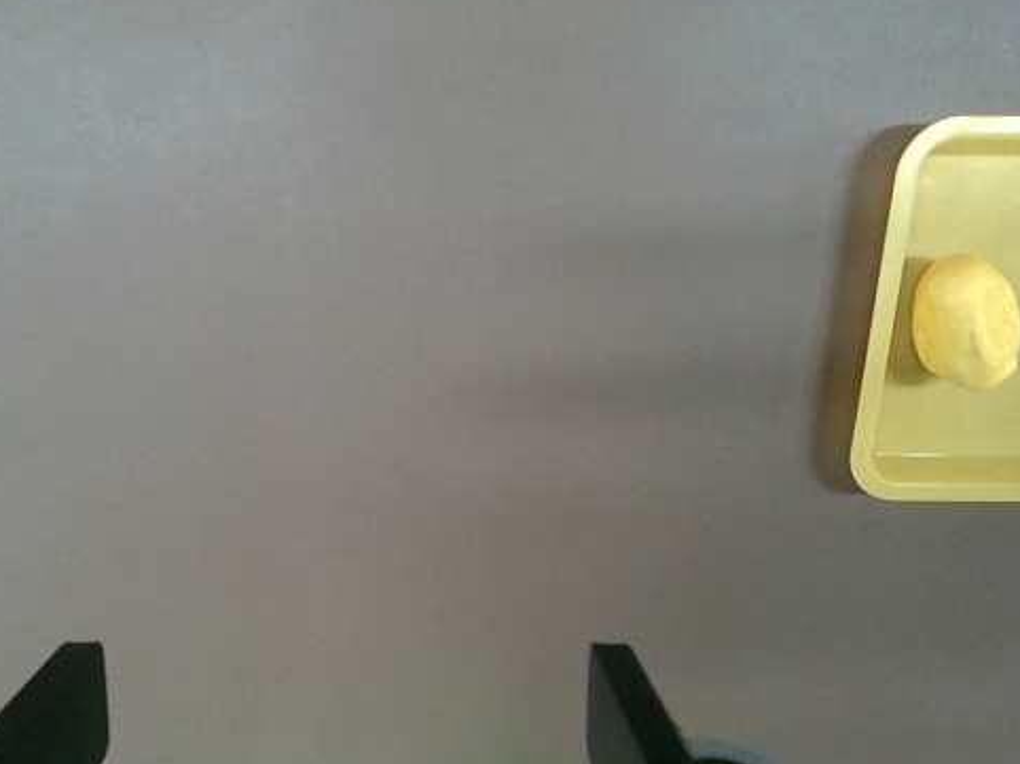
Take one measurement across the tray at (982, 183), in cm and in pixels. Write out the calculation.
Actual size ≈ 26.2 cm
Opposite edges: (960, 117), (960, 498)
Apparent size = 498 - 117 = 381 px
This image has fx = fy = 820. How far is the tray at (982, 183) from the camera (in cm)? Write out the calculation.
Depth = focal length · actual size / apparent size = 820 · 26.2 / 381 = 56.4 cm
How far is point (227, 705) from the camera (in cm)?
66.9
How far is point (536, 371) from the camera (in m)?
0.585
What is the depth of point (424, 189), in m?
0.554
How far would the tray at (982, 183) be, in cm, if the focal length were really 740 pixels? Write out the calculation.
Depth = focal length · actual size / apparent size = 740 · 26.2 / 381 = 50.9 cm
